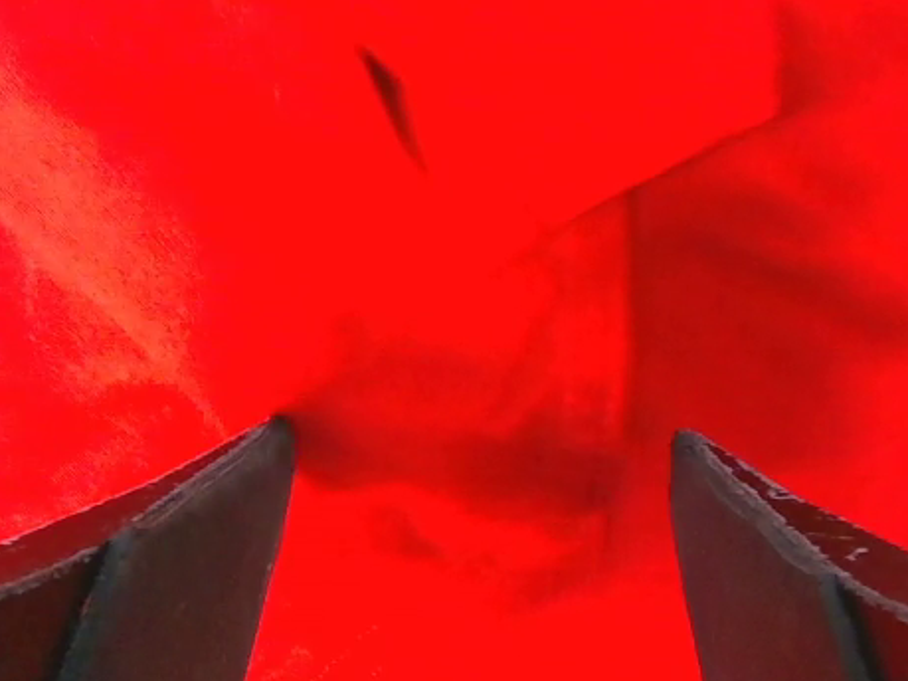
### How big is the sideways gap from the hand to the red cloth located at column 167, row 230, and which way, in inches? Format: JSON Count right as positive.
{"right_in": -2.5}

### Looking down the gripper's axis, how far ahead of the tips is the red cloth, in inches? Format: JSON
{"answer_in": 1.4}

